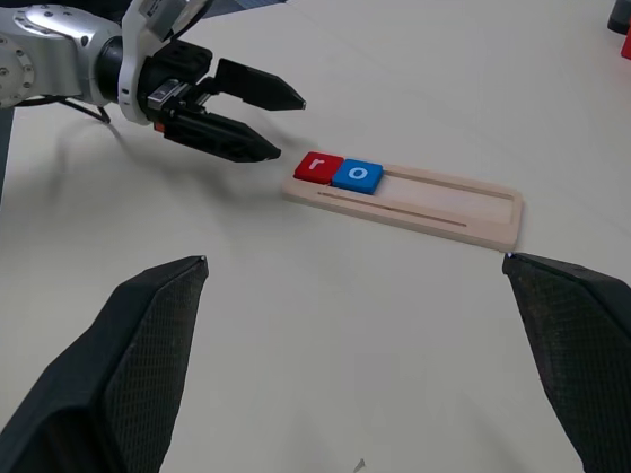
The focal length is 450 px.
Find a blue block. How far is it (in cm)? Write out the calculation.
Location: (357, 176)
Opposite edges: (338, 171), (380, 181)
Span in the image = √((380 - 338)² + (181 - 171)²) = 43 px
Real span ≈ 3.2 cm
Distance from the camera = focal length × real span / span in the image = 450 × 3.2 / 43 = 33.5 cm
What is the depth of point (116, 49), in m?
0.306
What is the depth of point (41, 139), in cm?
41.7
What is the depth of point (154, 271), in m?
0.086
